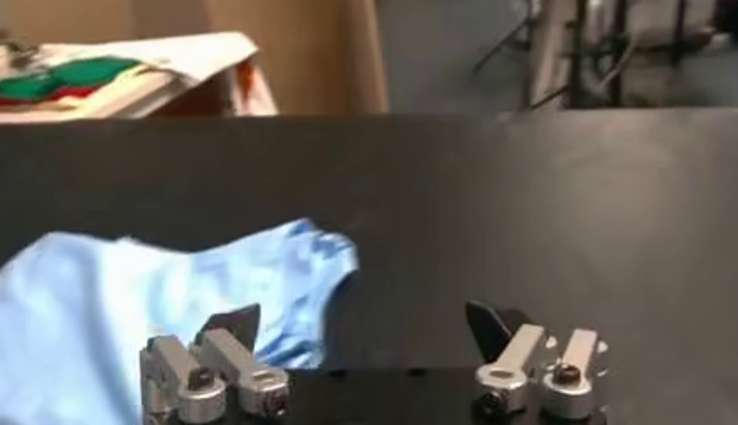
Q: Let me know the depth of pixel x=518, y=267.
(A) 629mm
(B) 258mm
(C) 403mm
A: C
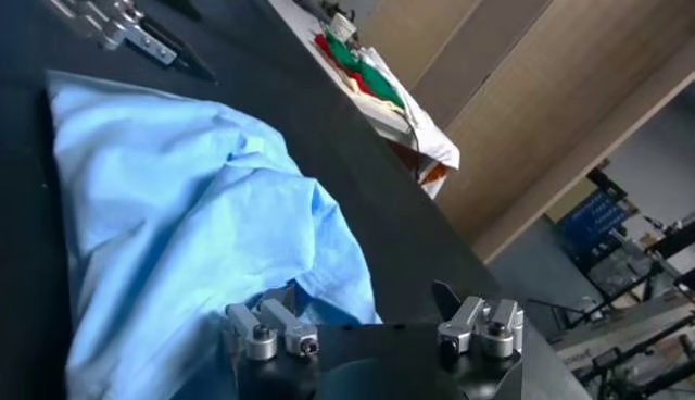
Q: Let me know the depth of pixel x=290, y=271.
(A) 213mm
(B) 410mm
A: A
